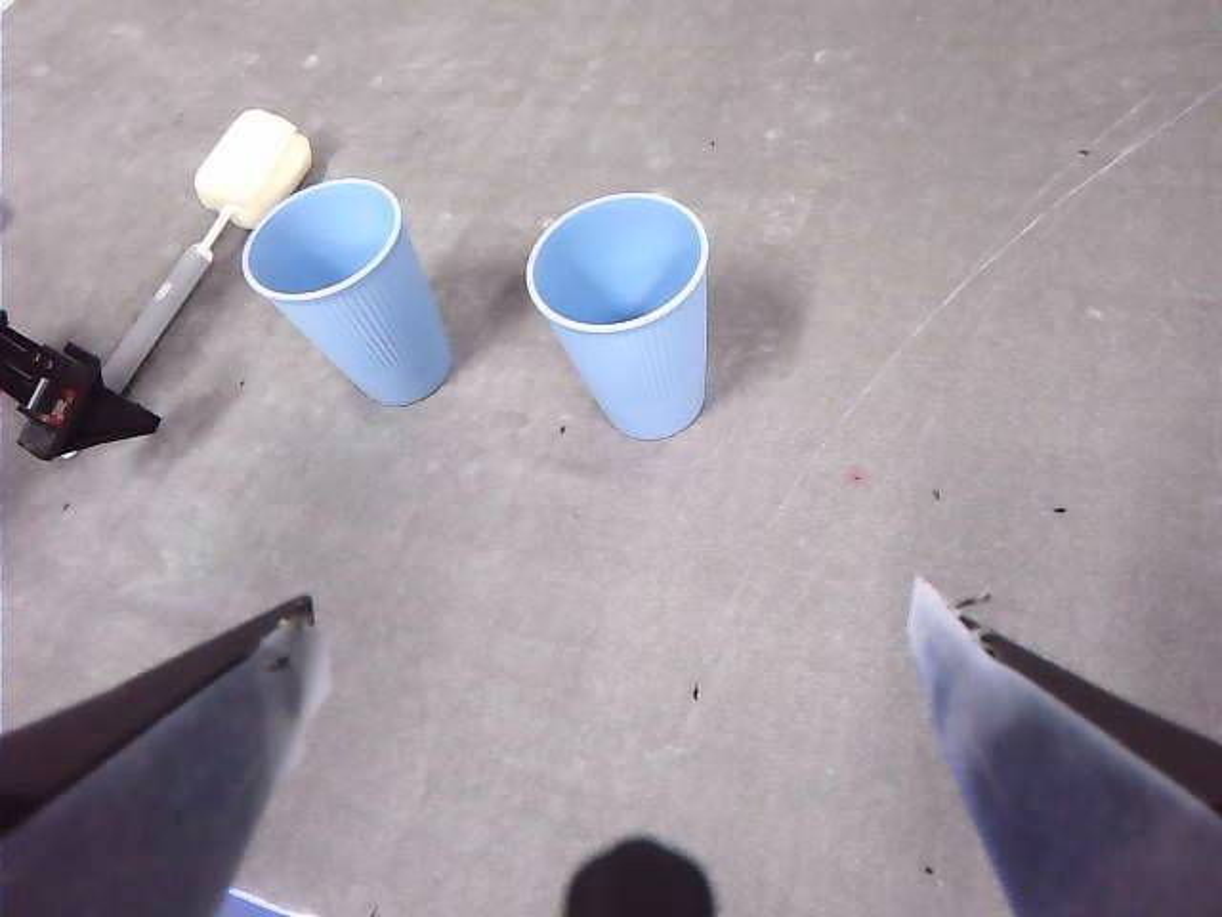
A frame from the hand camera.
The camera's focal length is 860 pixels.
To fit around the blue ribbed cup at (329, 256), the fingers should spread 2.8 in.
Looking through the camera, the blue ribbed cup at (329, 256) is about 18.4 in away.
